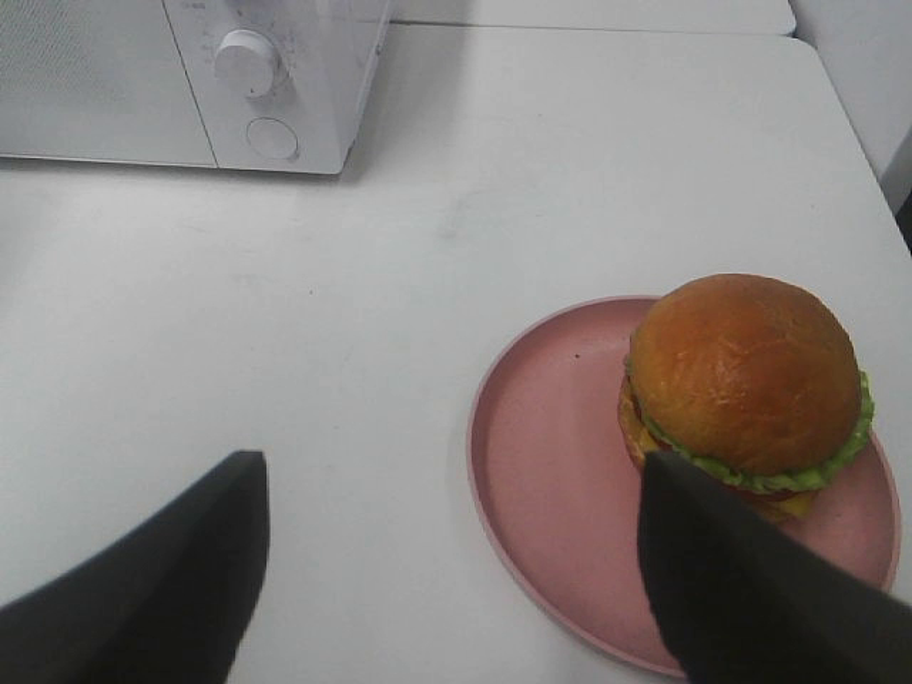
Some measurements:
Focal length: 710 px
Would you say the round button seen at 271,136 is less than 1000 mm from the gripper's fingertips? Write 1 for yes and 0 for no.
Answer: 1
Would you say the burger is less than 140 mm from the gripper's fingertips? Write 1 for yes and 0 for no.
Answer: 0
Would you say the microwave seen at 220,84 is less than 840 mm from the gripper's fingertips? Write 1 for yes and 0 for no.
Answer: 1
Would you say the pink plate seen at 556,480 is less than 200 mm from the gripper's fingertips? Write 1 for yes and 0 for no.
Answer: 0
